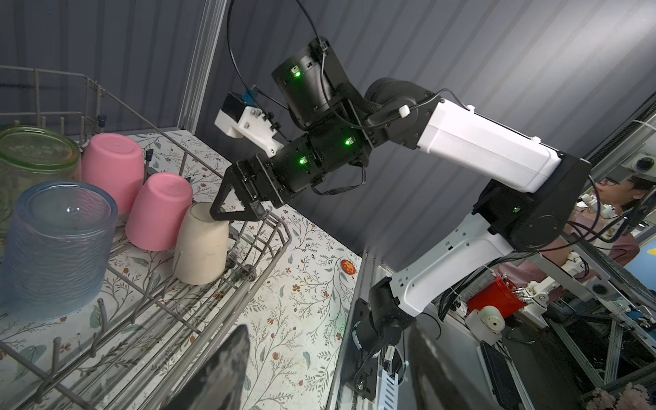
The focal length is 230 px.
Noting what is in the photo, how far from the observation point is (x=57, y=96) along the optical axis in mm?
469

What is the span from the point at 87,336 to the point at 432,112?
487 mm

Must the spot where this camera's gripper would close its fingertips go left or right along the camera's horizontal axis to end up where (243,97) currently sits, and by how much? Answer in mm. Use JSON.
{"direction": "left", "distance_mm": 108}

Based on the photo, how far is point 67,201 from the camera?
0.22m

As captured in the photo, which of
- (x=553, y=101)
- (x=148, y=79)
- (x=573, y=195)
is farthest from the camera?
(x=148, y=79)

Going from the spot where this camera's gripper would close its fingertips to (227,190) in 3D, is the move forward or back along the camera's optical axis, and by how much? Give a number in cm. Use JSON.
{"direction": "forward", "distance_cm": 18.3}

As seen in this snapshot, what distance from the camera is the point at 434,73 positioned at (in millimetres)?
562

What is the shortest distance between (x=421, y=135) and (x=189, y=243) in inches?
13.07

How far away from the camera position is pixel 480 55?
0.53 meters

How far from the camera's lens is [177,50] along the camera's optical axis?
0.63m

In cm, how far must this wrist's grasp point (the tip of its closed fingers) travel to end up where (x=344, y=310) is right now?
48.3

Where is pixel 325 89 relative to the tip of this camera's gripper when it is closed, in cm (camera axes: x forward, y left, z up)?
(14.7, 0.3, 16.4)

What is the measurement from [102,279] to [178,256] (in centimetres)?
8.1

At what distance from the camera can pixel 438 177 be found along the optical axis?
0.64m

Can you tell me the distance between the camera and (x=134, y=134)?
0.61 meters

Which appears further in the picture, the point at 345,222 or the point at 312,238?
the point at 345,222

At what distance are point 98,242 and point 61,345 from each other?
6.24 inches

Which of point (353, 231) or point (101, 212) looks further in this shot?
point (353, 231)

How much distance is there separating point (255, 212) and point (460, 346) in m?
0.71

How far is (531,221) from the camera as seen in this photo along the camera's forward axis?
0.950 ft

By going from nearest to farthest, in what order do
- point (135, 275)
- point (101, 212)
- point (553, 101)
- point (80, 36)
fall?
point (101, 212) → point (135, 275) → point (80, 36) → point (553, 101)

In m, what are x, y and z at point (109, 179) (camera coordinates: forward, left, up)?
(0.337, 0.322, 0.036)

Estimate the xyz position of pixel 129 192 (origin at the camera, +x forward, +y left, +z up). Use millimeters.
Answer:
(367, 318, 18)

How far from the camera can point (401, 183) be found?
2.201 feet

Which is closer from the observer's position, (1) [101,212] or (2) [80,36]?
(1) [101,212]

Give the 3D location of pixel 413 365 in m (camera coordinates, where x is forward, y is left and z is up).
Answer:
(0.086, -0.032, -0.056)

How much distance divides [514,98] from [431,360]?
0.68 metres
